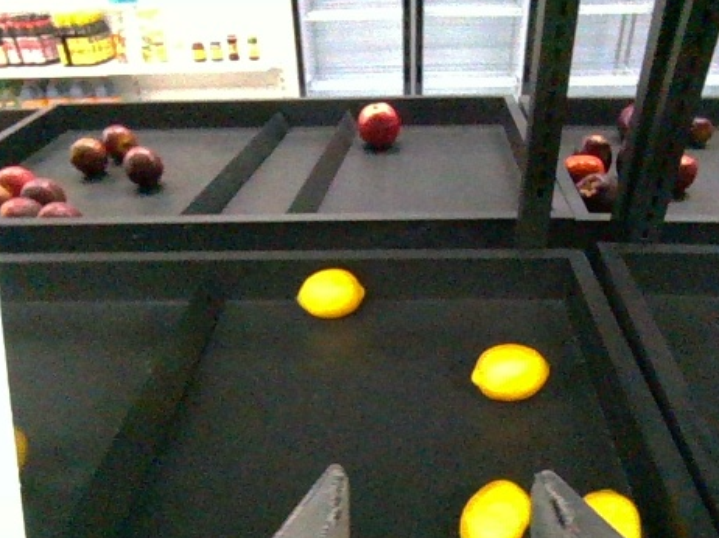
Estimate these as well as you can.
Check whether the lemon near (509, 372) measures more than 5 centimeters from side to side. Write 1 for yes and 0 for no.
1
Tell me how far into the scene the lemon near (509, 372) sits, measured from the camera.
71.5 centimeters from the camera.
